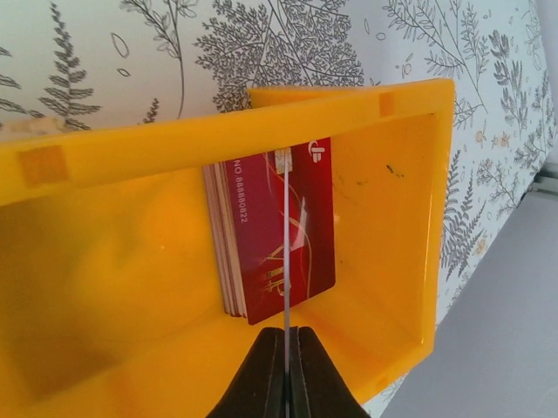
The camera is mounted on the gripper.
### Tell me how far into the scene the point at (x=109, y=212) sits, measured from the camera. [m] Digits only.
0.148

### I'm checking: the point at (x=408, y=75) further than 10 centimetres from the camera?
Yes.

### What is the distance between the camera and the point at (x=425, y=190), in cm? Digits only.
13.8

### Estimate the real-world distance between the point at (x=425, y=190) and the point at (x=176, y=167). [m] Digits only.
0.096

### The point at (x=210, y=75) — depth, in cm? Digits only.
15.8

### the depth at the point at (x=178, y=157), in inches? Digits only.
3.1

